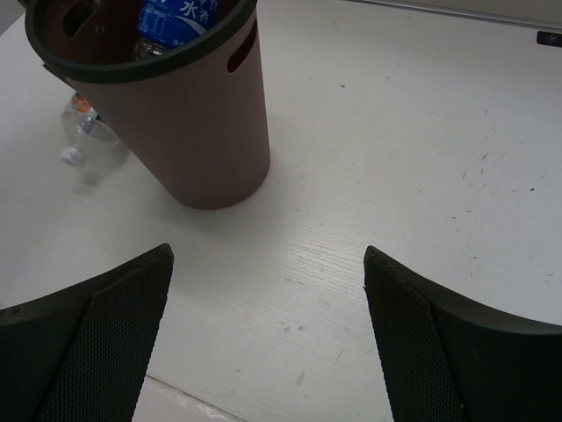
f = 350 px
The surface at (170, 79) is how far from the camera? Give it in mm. about 251 millimeters
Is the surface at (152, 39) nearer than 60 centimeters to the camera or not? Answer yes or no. yes
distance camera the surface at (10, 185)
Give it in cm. about 51.4 centimeters
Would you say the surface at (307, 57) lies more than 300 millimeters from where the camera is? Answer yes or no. yes
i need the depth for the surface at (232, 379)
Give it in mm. about 371 millimeters
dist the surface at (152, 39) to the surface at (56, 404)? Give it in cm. about 31.0 centimeters
